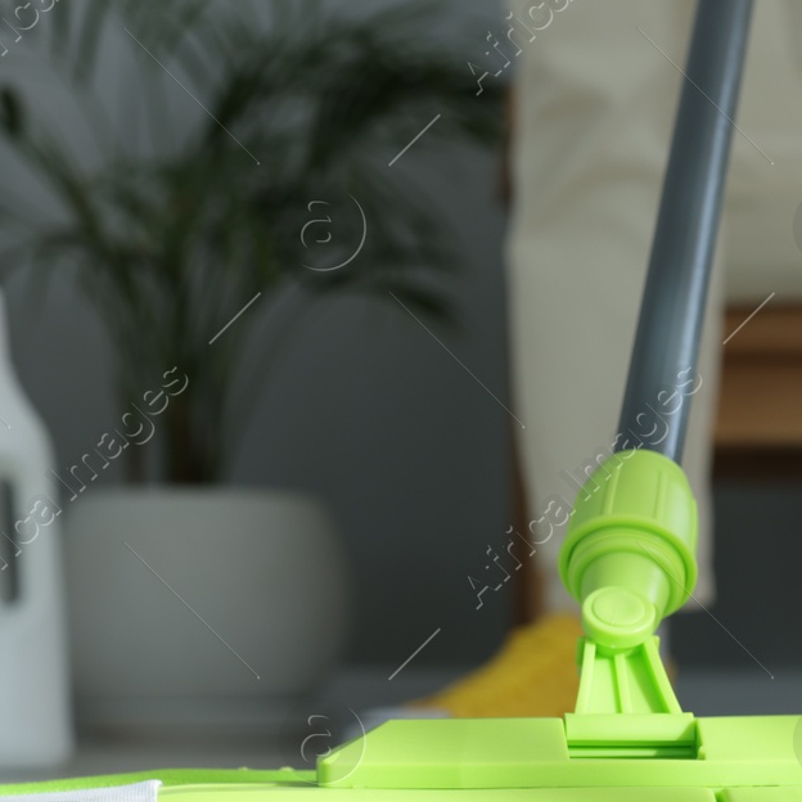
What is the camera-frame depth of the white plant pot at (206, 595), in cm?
161.5
